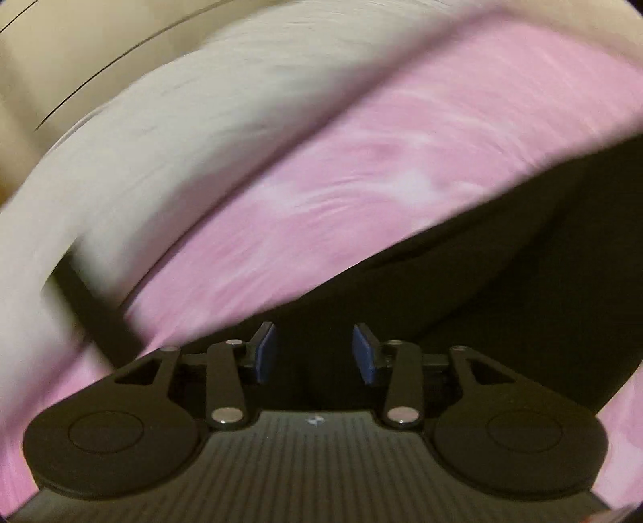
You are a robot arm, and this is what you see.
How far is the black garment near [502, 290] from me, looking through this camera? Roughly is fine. 20 cm
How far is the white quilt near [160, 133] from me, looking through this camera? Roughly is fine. 33 cm
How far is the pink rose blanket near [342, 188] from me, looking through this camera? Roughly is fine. 31 cm
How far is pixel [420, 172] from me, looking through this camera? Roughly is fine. 30 cm
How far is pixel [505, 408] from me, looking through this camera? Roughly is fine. 6 cm
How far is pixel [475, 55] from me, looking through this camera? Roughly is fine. 46 cm
